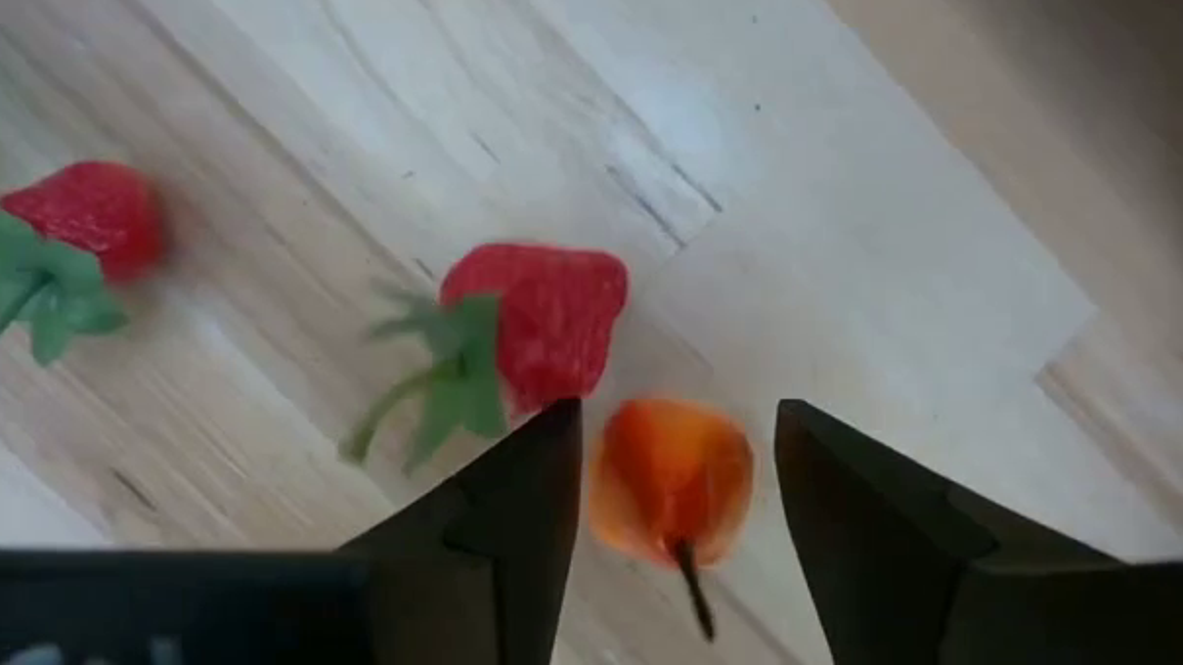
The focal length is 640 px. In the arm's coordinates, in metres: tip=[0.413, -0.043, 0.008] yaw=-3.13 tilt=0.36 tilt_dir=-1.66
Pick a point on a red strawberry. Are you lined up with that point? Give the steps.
Red strawberry: at (538, 323)
Where the gripper would land: (677, 418)
Gap right in the picture ≈ -0.026 m
Gap up in the picture ≈ 0.017 m
Picture right, in the arm's axes = (cos(yaw), sin(yaw)) = (cos(-3.13), sin(-3.13)) = (-1.000, -0.012)
Picture up, in the arm's axes = (-sin(yaw), cos(yaw)) = (0.012, -1.000)
Move = gap right × picture right + gap up × picture up = -0.026 × (-1.000, -0.012) + 0.017 × (0.012, -1.000) = (0.026, -0.017) m
Goal = tip + move = (0.413, -0.043) + (0.026, -0.017) = (0.439, -0.060) m
Length of the move = √(0.026² + (-0.017)²) = 0.031 m
Lined up (within 0.02 m)? 0.031 ≥ 0.02, so no
